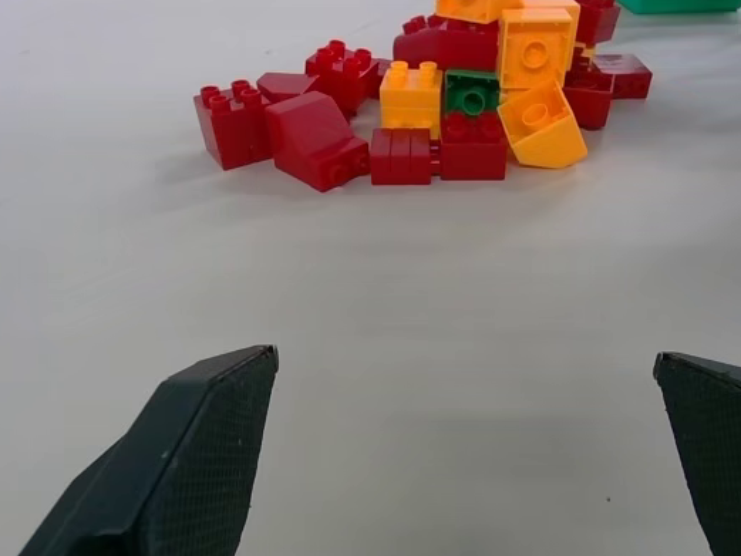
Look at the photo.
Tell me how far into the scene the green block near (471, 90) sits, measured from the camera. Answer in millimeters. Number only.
254
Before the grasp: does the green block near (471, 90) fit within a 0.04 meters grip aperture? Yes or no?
yes
